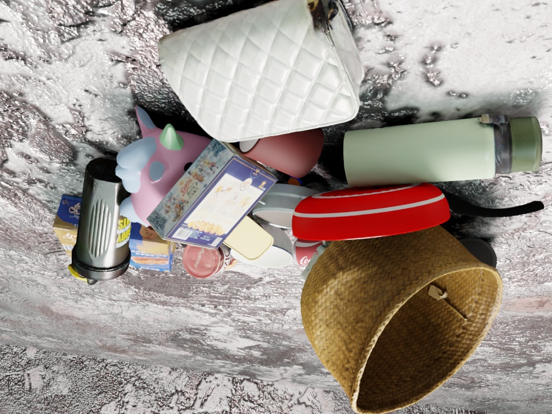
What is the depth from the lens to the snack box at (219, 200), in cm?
72.5
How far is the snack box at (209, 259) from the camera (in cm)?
99.2
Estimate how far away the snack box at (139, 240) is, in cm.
101.1
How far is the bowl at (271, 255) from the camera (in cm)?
98.0
